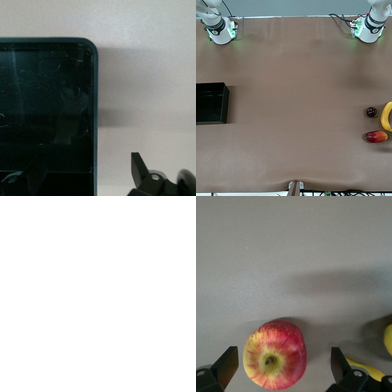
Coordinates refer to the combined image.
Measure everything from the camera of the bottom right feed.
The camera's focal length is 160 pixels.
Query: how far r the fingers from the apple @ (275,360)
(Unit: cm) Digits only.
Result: 1.1
